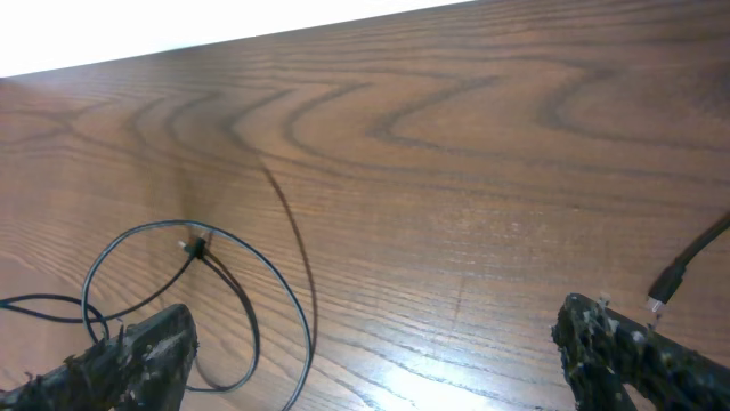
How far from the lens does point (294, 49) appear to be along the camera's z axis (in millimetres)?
388

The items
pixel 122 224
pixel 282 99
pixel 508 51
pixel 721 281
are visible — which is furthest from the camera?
pixel 122 224

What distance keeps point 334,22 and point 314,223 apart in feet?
0.65

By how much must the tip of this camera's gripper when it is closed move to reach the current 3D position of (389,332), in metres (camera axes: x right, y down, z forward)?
(0.024, 0.074, 0.216)

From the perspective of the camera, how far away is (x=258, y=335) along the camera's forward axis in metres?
0.38

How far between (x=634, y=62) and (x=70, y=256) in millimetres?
745

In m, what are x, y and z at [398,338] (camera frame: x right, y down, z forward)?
(0.031, 0.112, 0.307)

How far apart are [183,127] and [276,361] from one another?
12.10 inches

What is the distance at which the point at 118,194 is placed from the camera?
52.7 cm

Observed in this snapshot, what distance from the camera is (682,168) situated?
22.7cm

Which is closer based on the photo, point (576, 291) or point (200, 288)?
point (576, 291)

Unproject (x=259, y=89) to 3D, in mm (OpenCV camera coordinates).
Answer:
(-113, -126, 408)

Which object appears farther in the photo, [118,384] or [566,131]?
[566,131]

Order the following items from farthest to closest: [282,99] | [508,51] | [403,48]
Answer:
[282,99]
[403,48]
[508,51]

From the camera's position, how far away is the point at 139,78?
52.4 centimetres

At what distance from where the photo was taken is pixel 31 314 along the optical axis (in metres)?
0.62

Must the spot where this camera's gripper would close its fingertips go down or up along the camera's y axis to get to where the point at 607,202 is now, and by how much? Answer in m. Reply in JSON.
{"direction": "up", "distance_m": 0.035}

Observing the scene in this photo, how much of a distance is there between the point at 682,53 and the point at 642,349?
10.08 inches

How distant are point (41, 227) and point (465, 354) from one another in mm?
728

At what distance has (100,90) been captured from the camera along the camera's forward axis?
574 millimetres

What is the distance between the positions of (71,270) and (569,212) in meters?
0.68

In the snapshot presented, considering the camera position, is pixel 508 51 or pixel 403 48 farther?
pixel 403 48

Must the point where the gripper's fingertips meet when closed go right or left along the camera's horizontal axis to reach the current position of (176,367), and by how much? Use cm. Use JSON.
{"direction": "left", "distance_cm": 4.3}

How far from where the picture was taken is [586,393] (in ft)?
0.27

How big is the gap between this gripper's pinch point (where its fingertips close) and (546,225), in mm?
213

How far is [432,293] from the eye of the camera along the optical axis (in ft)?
0.97

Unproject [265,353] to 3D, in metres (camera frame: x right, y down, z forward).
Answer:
(-0.097, 0.151, 0.373)
